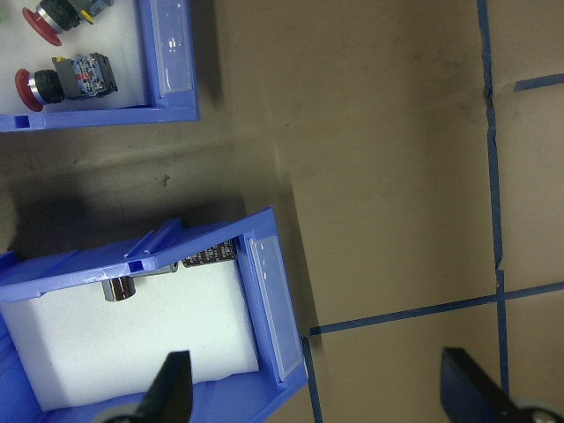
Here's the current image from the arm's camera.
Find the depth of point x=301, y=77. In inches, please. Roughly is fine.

16

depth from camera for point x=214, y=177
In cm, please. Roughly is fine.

44

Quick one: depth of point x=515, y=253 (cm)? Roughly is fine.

47

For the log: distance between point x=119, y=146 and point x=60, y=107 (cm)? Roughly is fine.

6

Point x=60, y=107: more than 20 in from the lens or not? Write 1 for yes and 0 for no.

0

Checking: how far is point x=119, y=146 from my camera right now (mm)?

427

